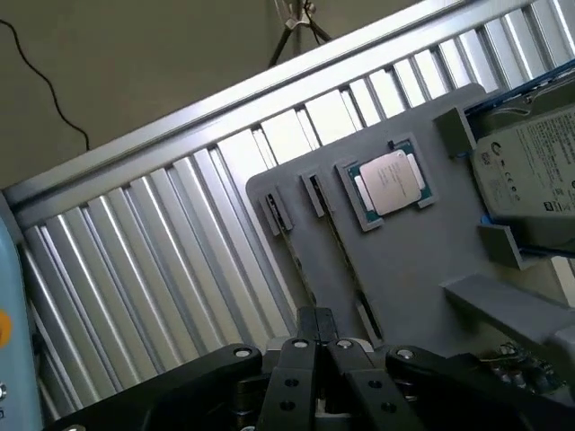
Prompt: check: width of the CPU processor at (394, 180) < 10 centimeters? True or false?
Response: True.

